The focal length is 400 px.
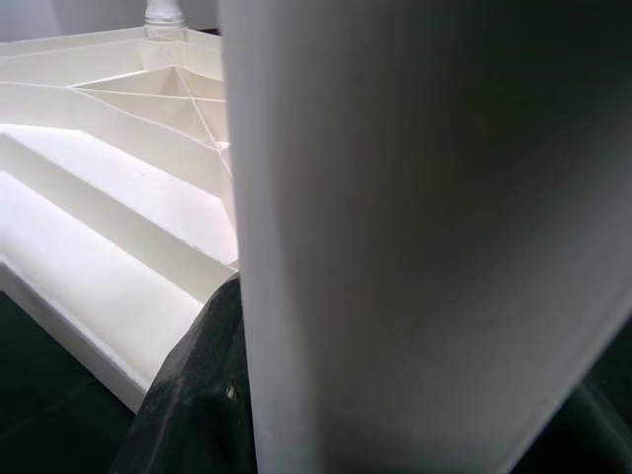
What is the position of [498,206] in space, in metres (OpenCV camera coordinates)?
(0.022, -0.003, 0.047)

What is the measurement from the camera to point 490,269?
0.05m

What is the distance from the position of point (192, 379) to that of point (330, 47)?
4.9 centimetres

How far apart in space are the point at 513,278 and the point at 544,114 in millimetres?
21

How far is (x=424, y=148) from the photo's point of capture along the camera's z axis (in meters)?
0.04

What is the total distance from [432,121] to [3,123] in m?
0.34

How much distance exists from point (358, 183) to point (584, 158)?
2.6 cm

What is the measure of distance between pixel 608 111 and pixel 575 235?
0.054 ft

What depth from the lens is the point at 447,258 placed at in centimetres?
5.1

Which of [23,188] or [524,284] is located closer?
[524,284]

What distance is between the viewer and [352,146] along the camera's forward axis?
4.8 centimetres

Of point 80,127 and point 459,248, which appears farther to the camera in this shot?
point 80,127

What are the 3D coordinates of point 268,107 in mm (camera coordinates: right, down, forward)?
(-6, -17, 53)

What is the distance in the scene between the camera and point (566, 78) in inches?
1.60

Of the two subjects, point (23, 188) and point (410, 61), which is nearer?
point (410, 61)

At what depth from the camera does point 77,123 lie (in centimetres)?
27.3

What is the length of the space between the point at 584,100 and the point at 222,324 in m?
0.06

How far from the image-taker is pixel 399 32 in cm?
4.1

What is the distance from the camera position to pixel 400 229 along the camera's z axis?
5.0cm

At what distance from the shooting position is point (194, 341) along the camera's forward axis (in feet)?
0.21

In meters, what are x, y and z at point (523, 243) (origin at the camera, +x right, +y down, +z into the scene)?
(0.026, 0.001, 0.050)
